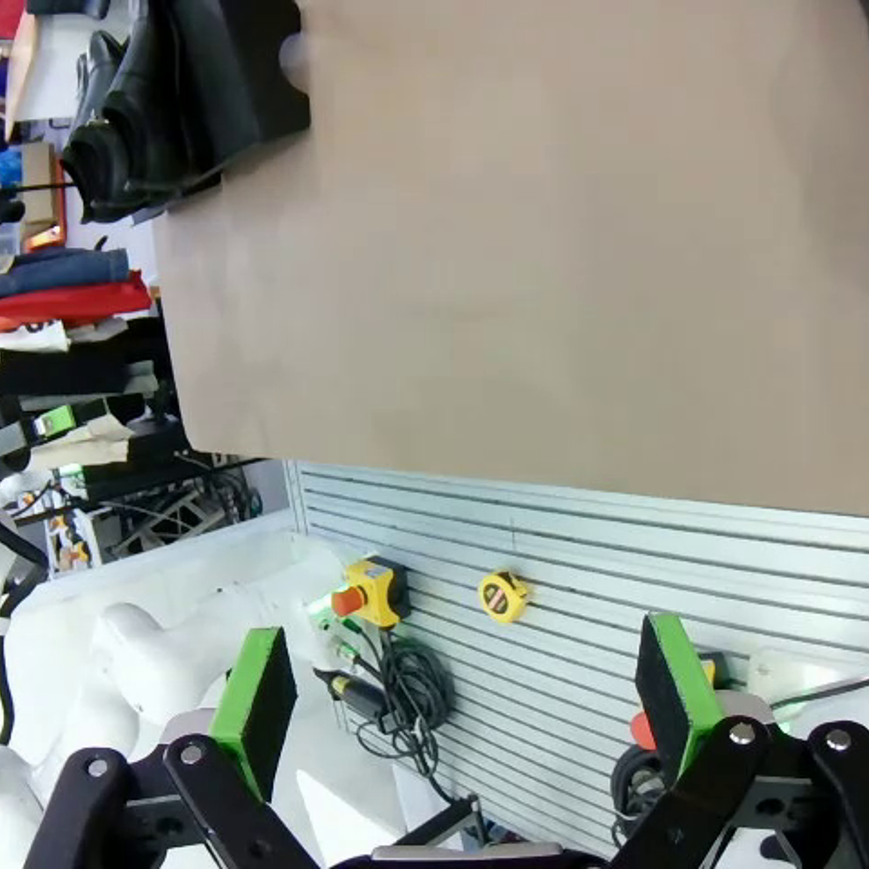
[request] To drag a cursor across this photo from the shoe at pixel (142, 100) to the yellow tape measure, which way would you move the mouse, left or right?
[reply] right
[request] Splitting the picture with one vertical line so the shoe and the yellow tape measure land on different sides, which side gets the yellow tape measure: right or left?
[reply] right
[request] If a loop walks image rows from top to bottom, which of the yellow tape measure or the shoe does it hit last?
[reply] the yellow tape measure
